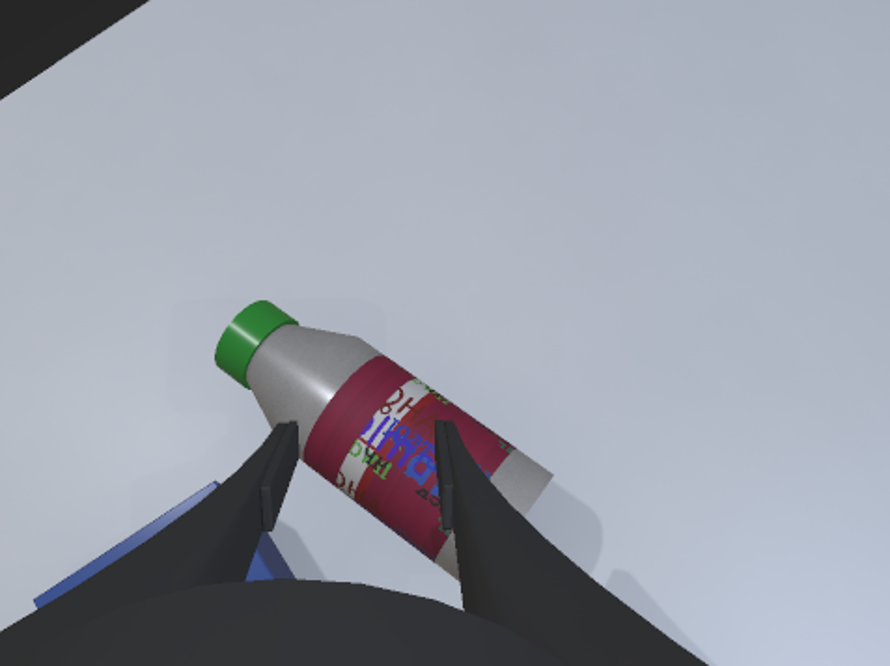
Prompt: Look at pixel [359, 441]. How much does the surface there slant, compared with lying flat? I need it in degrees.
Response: About 23°.

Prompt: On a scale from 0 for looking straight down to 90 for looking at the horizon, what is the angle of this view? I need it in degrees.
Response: About 22°.

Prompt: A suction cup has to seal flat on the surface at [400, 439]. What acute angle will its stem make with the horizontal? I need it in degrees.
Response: About 88°.

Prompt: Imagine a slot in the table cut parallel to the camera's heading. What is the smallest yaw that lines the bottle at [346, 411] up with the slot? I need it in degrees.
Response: About 53°.

